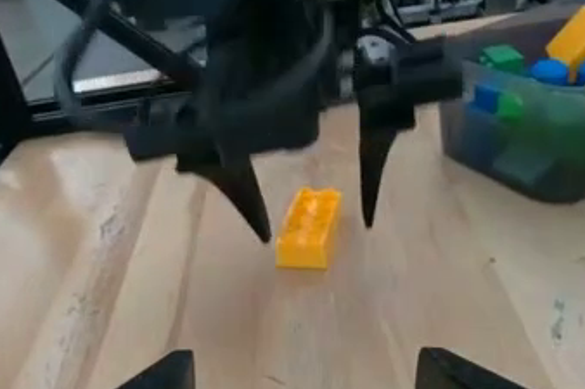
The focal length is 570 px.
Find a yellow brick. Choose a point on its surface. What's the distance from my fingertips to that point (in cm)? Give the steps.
Where the fingertips would meet: at (305, 371), depth: about 10.9 cm
Yellow brick: at (303, 251), depth: about 35.2 cm
Forward = object depth - fingertip depth = 35.2 - 10.9 = 24.3 cm
Right of the fingertips: about 2.3 cm
Down from the fingertips: about -3.4 cm
Total distance = sqrt(forward^2 + right^2 + down^2) = sqrt(24.3^2 + 2.3^2 + (-3.4)^2) = 24.6 cm
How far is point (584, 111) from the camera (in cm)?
32.8
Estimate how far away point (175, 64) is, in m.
0.573
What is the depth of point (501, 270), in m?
0.329
